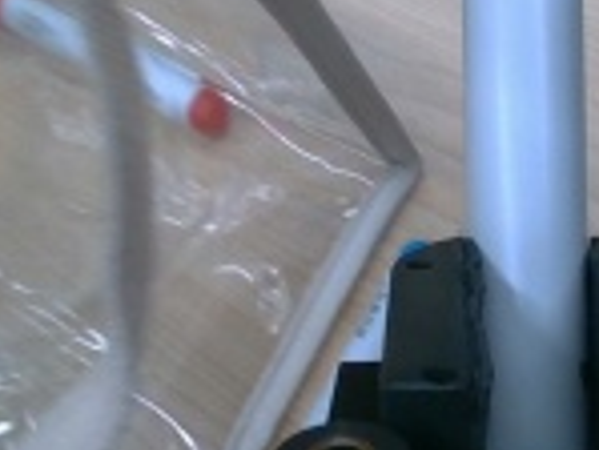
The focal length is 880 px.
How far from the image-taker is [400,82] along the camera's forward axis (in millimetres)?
289

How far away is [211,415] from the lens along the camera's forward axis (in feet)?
0.879

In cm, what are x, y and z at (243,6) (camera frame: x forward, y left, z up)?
(31.3, 1.8, 7.6)

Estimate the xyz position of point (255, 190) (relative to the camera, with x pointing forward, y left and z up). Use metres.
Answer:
(0.288, 0.013, 0.011)

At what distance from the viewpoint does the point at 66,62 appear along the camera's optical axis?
1.053ft

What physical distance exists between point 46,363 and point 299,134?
0.106 meters

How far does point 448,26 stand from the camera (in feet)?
0.958

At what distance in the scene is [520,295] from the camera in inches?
4.00

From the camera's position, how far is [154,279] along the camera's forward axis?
0.943 ft

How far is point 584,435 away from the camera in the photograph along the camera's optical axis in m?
0.095

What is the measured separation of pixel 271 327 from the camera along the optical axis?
27.2cm

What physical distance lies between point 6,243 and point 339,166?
4.37 inches

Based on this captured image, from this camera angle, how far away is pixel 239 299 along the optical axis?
0.278 metres

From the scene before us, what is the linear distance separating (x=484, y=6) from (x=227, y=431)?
178 millimetres

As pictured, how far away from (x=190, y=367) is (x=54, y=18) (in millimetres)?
138

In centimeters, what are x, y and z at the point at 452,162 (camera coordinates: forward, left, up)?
(27.6, -4.9, 2.0)
